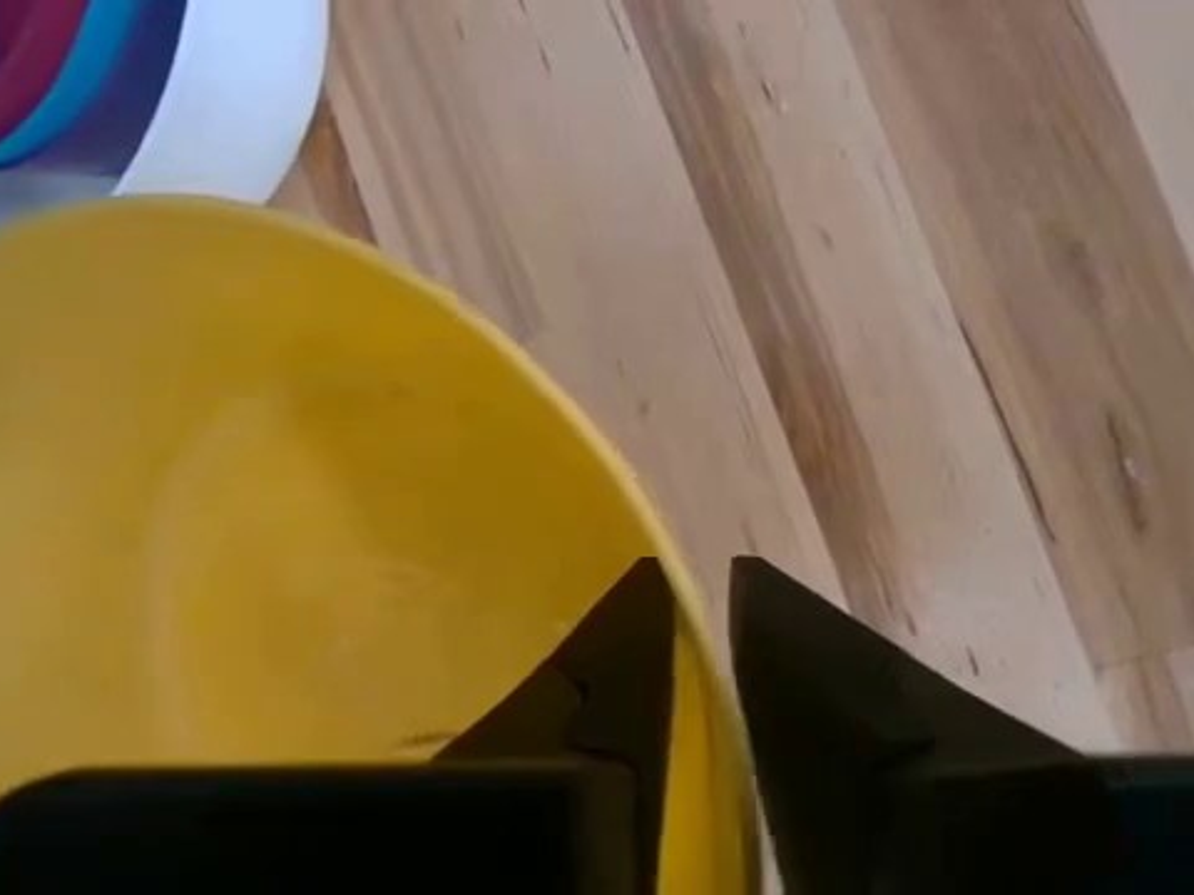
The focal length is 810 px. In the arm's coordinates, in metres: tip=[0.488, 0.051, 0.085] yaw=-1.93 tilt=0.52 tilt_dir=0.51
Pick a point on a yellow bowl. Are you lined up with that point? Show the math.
Yellow bowl: at (287, 518)
Spot straight below the gripper: (834, 520)
Offset right in the image ~ -0.074 m
Offset up in the image ~ 0.006 m
Image right, in the arm's axes = (cos(yaw), sin(yaw)) = (cos(-1.93), sin(-1.93)) = (-0.352, -0.936)
Image up, in the arm's axes = (-sin(yaw), cos(yaw)) = (0.936, -0.352)
Move = offset right * image right + offset up * image up = -0.074 * (-0.352, -0.936) + 0.006 * (0.936, -0.352) = (0.032, 0.067) m
Target = tip + move = (0.488, 0.051) + (0.032, 0.067) = (0.520, 0.118) m
Distance to move = sqrt(0.032**2 + 0.067**2) = 0.074 m
Lined up (within 0.02 m)? 0.074 >= 0.02, so no
